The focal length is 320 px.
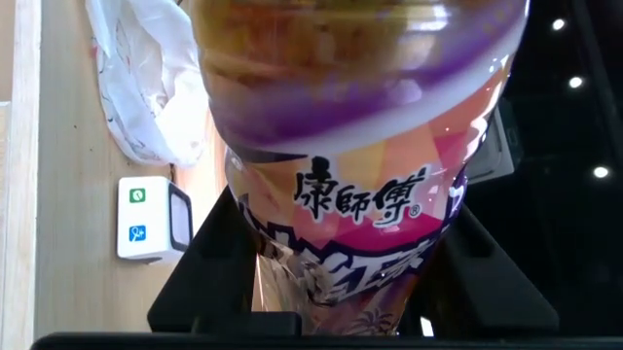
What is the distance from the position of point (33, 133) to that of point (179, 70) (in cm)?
39.5

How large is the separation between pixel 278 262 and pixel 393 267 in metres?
0.029

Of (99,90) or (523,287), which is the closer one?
(523,287)

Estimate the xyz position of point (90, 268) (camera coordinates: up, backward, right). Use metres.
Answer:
(-0.088, -0.301, -0.208)

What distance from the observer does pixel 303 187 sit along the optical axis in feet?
0.213

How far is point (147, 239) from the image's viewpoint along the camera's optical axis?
365 millimetres

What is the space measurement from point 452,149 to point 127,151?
1.398 ft

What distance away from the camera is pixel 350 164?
2.39 inches

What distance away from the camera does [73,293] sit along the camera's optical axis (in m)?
0.270

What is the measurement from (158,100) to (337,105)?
607 millimetres

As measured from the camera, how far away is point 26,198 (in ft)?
0.769

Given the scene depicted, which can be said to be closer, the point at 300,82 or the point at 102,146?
the point at 300,82

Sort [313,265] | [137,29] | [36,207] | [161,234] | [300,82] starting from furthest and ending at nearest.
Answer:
[137,29], [161,234], [36,207], [313,265], [300,82]

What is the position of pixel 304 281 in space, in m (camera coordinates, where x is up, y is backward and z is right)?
(-0.027, -0.082, -0.002)

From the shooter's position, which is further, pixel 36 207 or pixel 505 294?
pixel 36 207

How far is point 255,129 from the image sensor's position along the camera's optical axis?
6.2cm

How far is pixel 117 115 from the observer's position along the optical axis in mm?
370

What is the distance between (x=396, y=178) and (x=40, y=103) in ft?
1.007

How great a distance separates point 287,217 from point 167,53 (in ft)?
2.042

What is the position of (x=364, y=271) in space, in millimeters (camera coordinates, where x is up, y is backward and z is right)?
(-23, -77, 13)

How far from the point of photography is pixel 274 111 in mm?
59

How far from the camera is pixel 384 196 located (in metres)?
0.065

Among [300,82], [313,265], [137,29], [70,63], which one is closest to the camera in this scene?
[300,82]
